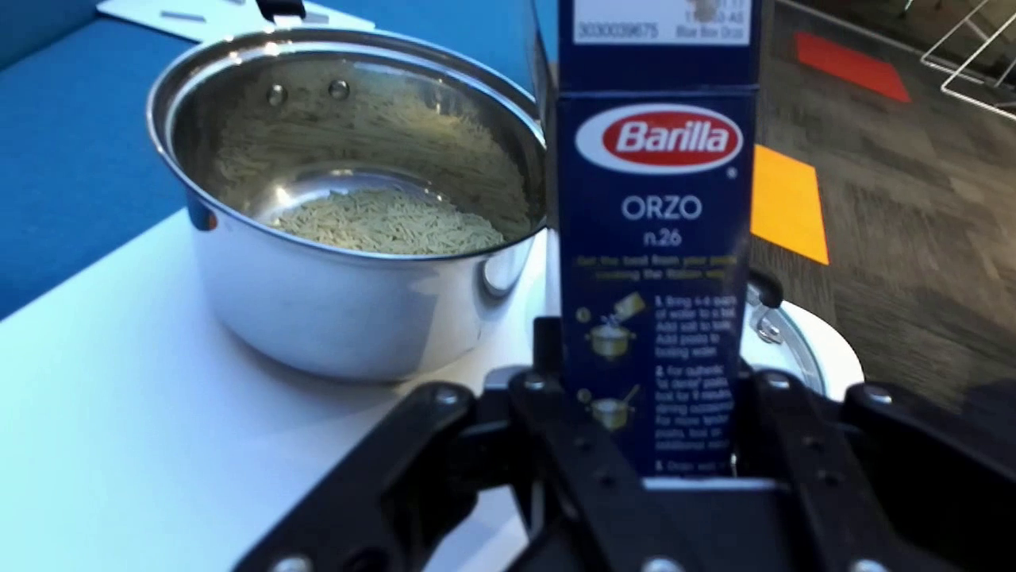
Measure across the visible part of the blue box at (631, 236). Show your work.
Physical size: about 4.0 cm
Opposite edges: (559, 235), (748, 239)
Size in pixels = sqrt((748 - 559)^2 + (239 - 235)^2) = 189 px
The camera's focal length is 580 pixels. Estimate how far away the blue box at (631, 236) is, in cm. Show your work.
Distance from the camera = focal length * physical size / size in pixels = 580 * 4.0 / 189 = 12.3 cm
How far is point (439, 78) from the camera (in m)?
0.337
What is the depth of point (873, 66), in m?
3.783
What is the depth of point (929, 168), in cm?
276.6
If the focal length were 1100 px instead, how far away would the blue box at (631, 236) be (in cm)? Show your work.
Distance from the camera = focal length * physical size / size in pixels = 1100 * 4.0 / 189 = 23.3 cm
